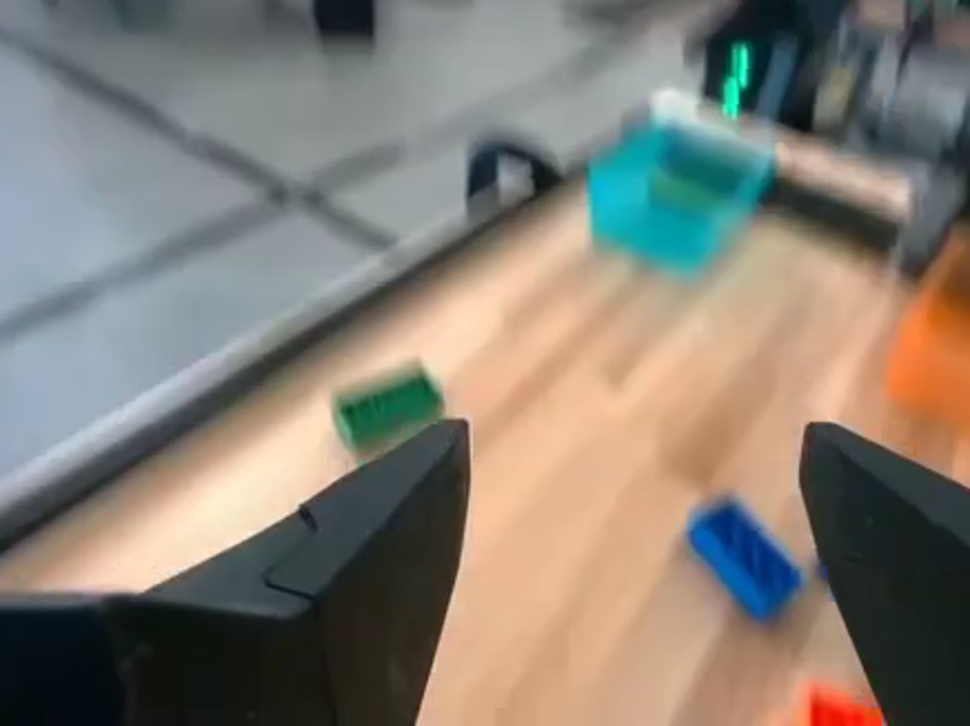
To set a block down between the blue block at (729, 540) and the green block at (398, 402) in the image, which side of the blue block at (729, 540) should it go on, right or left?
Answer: left
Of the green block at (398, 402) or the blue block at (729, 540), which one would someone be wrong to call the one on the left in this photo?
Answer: the blue block
